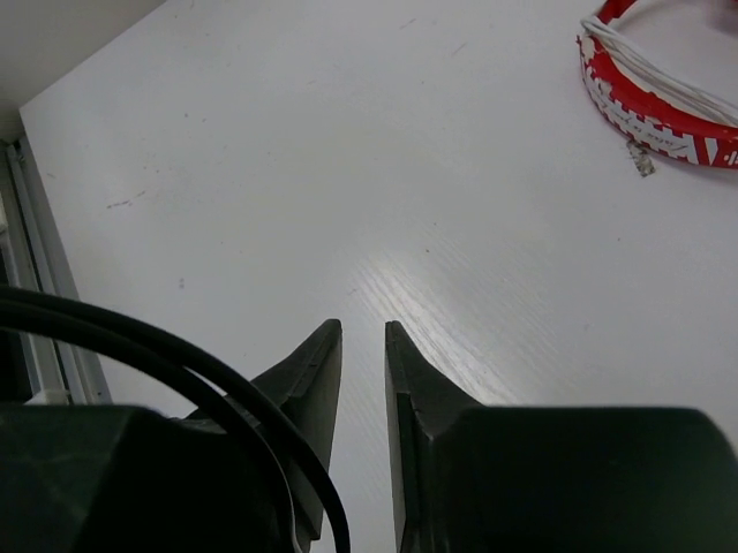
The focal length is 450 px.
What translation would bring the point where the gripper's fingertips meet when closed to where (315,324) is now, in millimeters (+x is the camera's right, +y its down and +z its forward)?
(-37, 15, 152)

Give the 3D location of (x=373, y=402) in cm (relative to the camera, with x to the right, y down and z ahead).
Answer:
(-0.4, 7.7, 26.8)

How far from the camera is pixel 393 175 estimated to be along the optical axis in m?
0.337

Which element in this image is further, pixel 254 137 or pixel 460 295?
pixel 254 137

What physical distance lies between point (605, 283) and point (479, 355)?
0.084 meters

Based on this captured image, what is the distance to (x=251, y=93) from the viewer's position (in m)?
0.425

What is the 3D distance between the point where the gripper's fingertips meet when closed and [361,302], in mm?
150

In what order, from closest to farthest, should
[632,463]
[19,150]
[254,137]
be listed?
[632,463]
[254,137]
[19,150]

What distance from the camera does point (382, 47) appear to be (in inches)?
15.81

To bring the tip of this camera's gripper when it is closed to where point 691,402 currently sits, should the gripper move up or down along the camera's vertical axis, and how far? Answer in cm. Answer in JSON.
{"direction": "down", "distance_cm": 4.5}

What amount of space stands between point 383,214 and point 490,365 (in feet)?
0.427

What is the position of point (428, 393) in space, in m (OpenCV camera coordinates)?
(0.010, 0.024, 0.092)

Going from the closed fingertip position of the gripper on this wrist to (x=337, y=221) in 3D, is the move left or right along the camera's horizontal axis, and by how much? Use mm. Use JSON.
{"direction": "left", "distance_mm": 25}

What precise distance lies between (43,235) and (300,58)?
0.304 m

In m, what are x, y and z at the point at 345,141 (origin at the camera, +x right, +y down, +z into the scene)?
(-0.027, -0.107, 0.365)

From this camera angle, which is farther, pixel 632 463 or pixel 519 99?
pixel 519 99

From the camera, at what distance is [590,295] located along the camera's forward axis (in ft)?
0.850

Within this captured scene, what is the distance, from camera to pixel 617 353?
0.242 m

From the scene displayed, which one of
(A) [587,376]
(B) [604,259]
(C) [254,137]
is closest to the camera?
(A) [587,376]

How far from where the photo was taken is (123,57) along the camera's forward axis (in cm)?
52.0

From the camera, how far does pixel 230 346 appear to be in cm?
31.3

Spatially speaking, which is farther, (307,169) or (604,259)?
(307,169)

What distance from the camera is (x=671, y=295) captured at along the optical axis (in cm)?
24.7

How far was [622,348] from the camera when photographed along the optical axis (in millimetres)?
242

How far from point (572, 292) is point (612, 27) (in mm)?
220

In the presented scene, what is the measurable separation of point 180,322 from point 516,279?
0.240 meters

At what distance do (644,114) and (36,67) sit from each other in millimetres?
630
